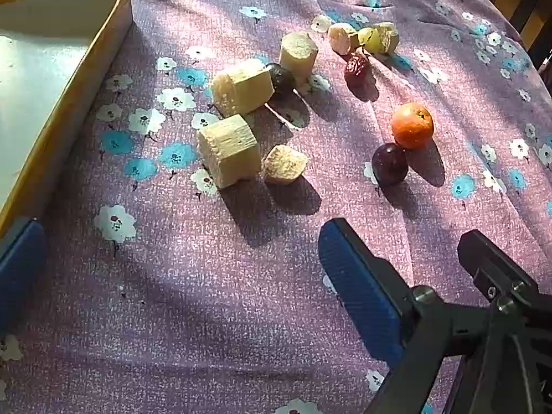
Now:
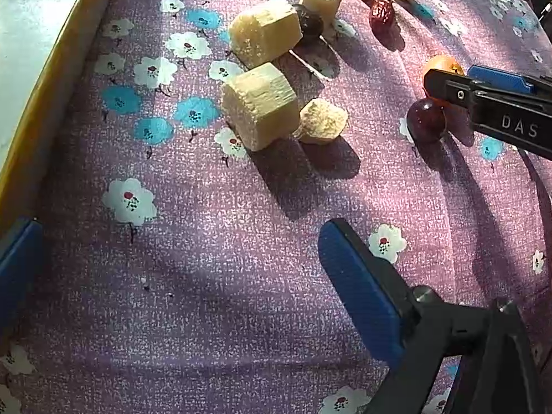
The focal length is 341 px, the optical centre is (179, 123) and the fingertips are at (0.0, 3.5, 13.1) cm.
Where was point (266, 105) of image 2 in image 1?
[229, 149]
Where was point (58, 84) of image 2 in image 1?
[65, 126]
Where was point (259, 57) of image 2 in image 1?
[233, 110]
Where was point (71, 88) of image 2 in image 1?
[76, 132]
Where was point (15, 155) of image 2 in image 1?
[24, 177]
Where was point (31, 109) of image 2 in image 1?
[40, 142]
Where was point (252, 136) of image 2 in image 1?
[218, 175]
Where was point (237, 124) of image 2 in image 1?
[209, 165]
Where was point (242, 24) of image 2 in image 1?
[220, 81]
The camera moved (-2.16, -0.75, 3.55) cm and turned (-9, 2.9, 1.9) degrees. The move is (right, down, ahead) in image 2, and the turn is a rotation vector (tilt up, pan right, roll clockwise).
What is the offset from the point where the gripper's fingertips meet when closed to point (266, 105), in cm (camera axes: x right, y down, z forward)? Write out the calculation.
Same point in image 1: (229, 149)
Lens distortion: small
With the camera's turn undone = (229, 149) rotated by (9, -2.9, -1.9) degrees = (211, 94)
Disparity in x = 211 − 266 = -55 px
Pixels from centre = 211 − 179 = 32 px
Depth = (focal length × move right − pixels from centre × move ahead) / disparity = (341 × (-2.16) − 32 × 3.55) / (-55) = (-736.56 − 113.6) / (-55) = -850.16 / (-55) = 15.5 cm
Right of the camera ≈ 4.1 cm
Down from the camera ≈ -0.9 cm
From the fingertips = (right, down, depth) − fingertips = (4.1, -0.9, 15.5) − (0.0, 3.5, 13.1) = (4.1, -4.4, 2.4) cm
Is that point where the fingertips would close? no
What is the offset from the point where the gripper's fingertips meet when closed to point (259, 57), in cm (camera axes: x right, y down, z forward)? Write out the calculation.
Same point in image 1: (233, 110)
Lens distortion: small
With the camera's turn undone = (233, 110) rotated by (9, -2.9, -1.9) degrees = (215, 54)
Disparity in x = 215 − 259 = -44 px
Pixels from centre = 215 − 179 = 36 px
Depth = (focal length × move right − pixels from centre × move ahead) / disparity = (341 × (-2.16) − 36 × 3.55) / (-44) = (-736.56 − 127.8) / (-44) = -864.36 / (-44) = 19.6 cm
Right of the camera ≈ 4.8 cm
Down from the camera ≈ -3.9 cm
From the fingertips = (right, down, depth) − fingertips = (4.8, -3.9, 19.6) − (0.0, 3.5, 13.1) = (4.8, -7.4, 6.5) cm
Is that point where the fingertips would close? no
